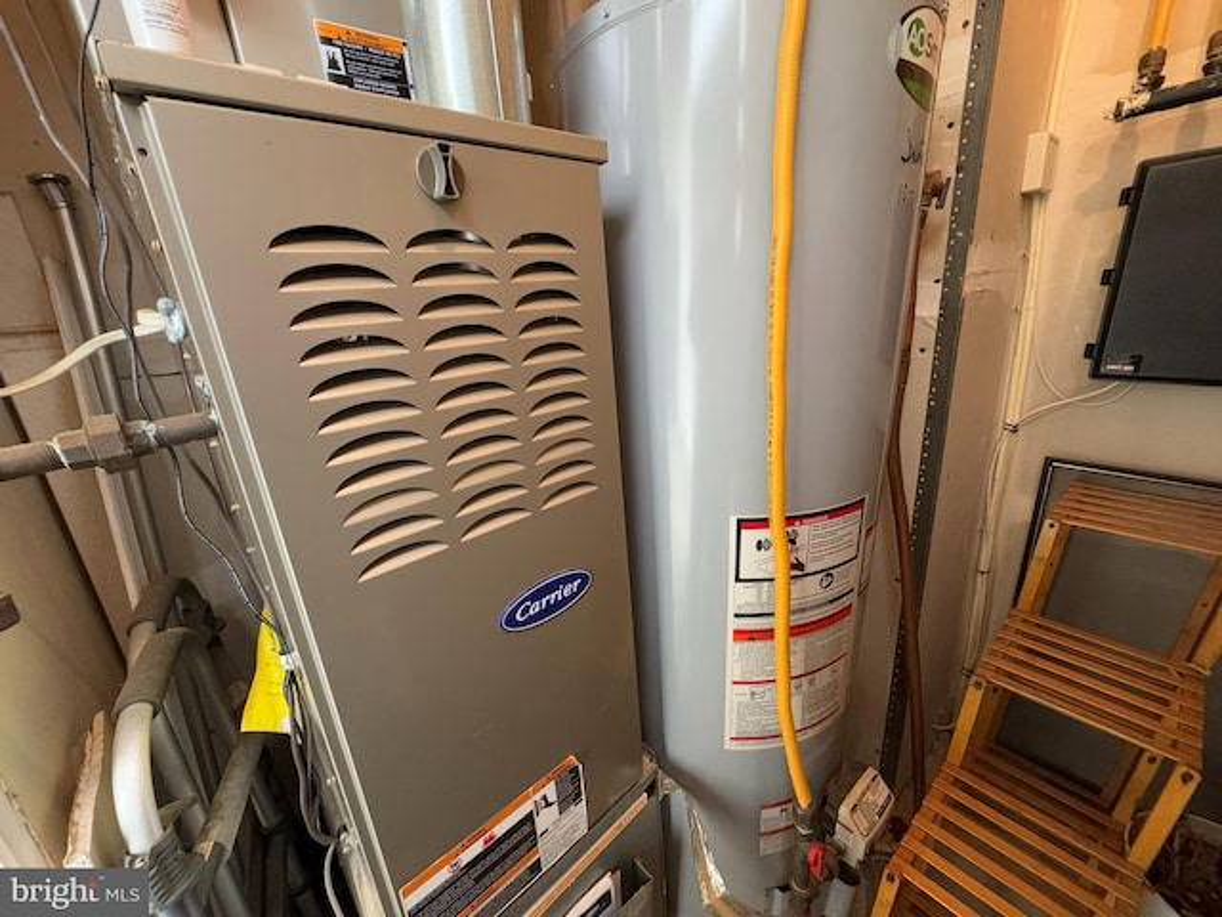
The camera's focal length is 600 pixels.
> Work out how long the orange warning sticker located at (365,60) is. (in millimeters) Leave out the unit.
125
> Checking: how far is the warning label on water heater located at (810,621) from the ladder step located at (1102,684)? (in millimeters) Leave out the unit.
649
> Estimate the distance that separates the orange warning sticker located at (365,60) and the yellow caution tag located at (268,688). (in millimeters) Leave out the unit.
715
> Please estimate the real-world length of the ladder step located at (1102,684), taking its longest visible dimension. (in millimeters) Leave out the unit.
391
